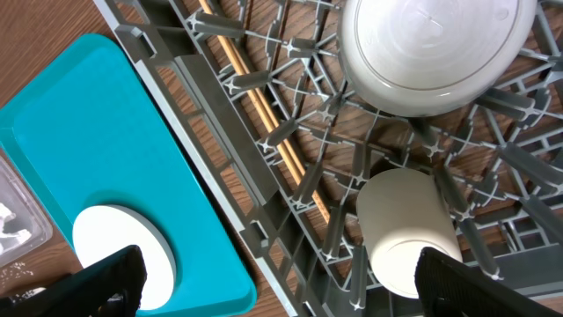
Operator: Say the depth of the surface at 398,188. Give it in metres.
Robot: 0.214 m
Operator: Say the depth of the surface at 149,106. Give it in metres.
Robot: 0.352 m
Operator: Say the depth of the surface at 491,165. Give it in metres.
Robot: 0.247 m
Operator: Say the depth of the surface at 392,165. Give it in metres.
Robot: 0.279 m
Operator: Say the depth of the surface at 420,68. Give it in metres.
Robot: 0.163 m
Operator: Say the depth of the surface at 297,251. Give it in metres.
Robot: 0.301 m
